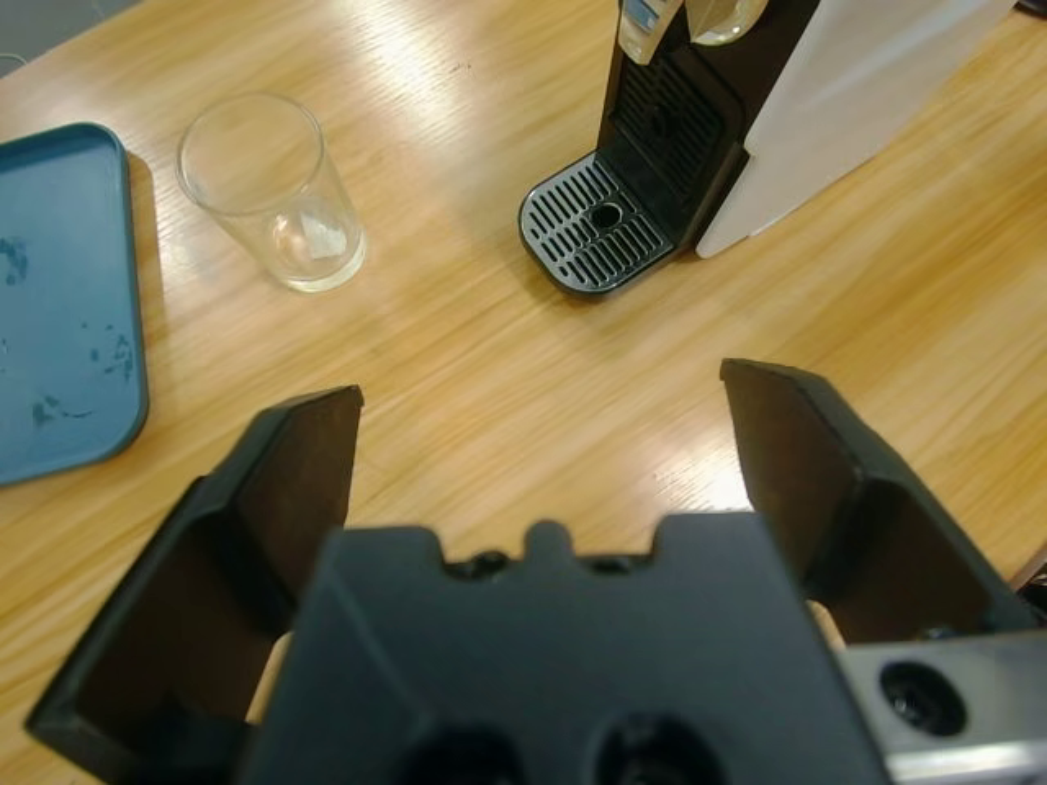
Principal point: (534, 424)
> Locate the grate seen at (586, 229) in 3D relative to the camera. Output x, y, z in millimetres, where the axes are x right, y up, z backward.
(32, 120, -299)
